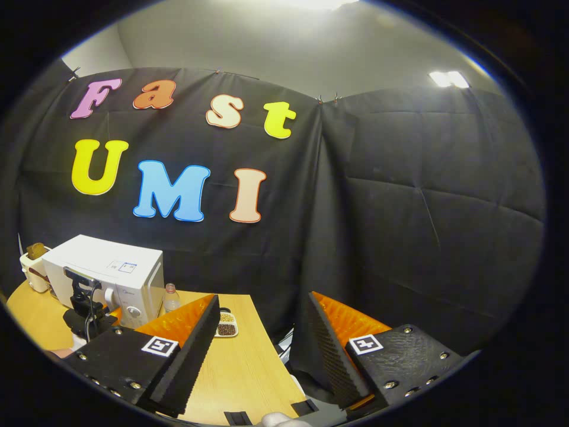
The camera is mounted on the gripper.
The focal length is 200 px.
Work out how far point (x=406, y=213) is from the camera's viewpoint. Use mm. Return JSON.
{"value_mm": 615}
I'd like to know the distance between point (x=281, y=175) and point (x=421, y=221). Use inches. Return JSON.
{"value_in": 29.9}
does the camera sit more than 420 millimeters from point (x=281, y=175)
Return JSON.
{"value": true}
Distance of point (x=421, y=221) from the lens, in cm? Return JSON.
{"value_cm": 56.3}
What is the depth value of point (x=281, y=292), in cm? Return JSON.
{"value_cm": 111.0}
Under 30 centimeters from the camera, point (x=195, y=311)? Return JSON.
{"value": true}
